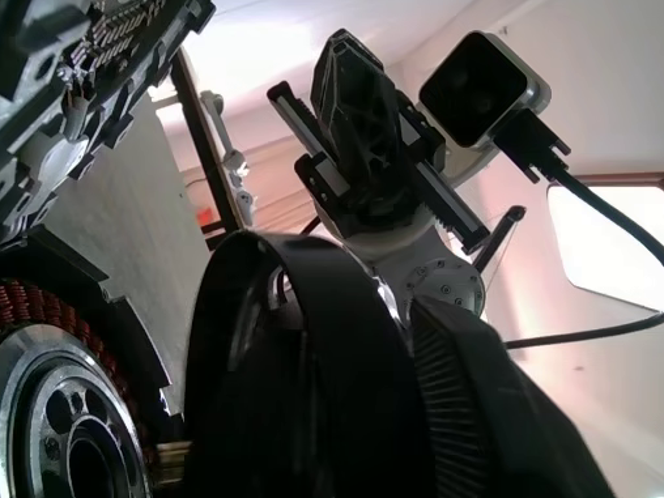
[request] Tell me how far into the scene the spot at pixel x=375, y=170 sits, measured from the camera.
[reply] 0.210 metres
[request] Which is nearer in depth, the spot at pixel x=484, y=404 or the spot at pixel x=322, y=160?
[reply] the spot at pixel x=484, y=404
[request] Taking depth into account, what's the distance between the spot at pixel x=379, y=390 and the spot at pixel x=58, y=20?
[reply] 0.070 metres
[request] What's the camera depth reading for the spot at pixel x=379, y=390?
[reply] 0.067 metres
[request] Is the spot at pixel x=58, y=20 or the spot at pixel x=324, y=128 the nearer one?
[reply] the spot at pixel x=58, y=20
